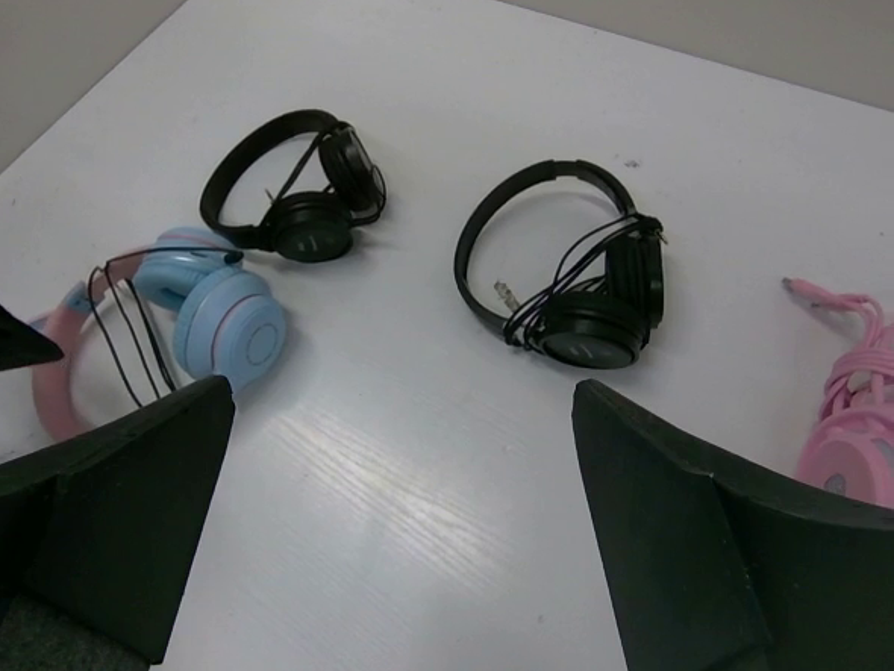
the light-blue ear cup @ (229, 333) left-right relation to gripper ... left
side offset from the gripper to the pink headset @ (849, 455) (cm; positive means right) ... 23
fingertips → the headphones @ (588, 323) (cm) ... 26
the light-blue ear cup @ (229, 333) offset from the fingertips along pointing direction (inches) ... 7
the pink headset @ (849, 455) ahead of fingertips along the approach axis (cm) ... 6
